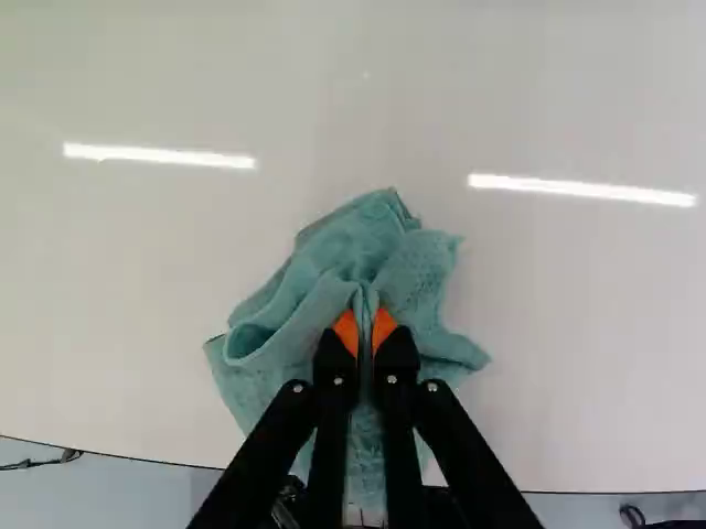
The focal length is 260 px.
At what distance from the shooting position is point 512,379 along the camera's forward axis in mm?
205

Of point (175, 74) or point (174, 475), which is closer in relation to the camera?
point (175, 74)

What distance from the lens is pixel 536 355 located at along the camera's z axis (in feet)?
0.67

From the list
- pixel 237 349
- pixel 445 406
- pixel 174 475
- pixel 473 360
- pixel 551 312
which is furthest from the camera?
pixel 174 475

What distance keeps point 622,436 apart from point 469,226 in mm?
207

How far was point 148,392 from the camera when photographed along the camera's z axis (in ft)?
0.69

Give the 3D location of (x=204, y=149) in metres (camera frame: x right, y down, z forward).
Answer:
(-0.132, -0.105, 0.218)

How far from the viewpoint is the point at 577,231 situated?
0.21 meters

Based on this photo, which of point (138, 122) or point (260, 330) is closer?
point (260, 330)

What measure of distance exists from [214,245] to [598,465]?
1.162 feet

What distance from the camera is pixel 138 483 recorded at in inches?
37.89

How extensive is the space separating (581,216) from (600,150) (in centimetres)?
5.9

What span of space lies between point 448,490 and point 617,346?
6.90 inches

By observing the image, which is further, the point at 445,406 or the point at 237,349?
the point at 237,349

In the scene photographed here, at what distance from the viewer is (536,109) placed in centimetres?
21.6

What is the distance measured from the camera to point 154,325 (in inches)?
8.32

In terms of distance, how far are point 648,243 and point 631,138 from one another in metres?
0.09

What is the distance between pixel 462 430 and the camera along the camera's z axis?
10.2cm

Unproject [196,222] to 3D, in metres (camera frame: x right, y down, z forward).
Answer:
(-0.136, -0.043, 0.215)

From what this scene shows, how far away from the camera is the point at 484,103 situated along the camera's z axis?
8.55 inches

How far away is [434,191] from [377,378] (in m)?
0.15

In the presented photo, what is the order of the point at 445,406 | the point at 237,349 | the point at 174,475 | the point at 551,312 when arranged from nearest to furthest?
1. the point at 445,406
2. the point at 237,349
3. the point at 551,312
4. the point at 174,475

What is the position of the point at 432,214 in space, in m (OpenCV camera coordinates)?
(0.057, -0.049, 0.213)
